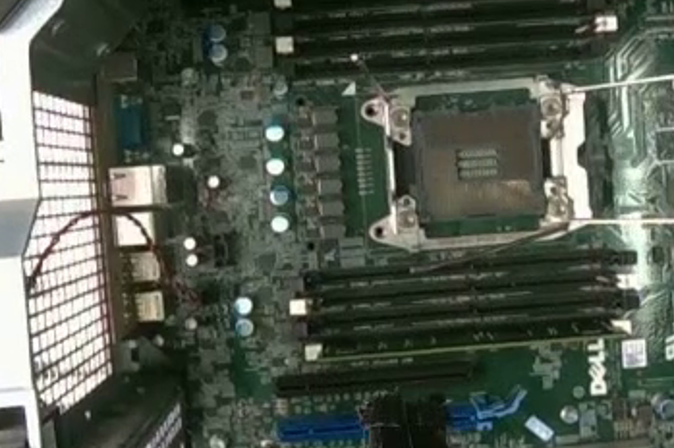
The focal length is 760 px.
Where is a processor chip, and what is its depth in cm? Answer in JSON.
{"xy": [477, 159], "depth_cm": 35.0}
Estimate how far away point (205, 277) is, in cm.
34.8
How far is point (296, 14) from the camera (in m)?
0.341
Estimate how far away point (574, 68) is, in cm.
35.0
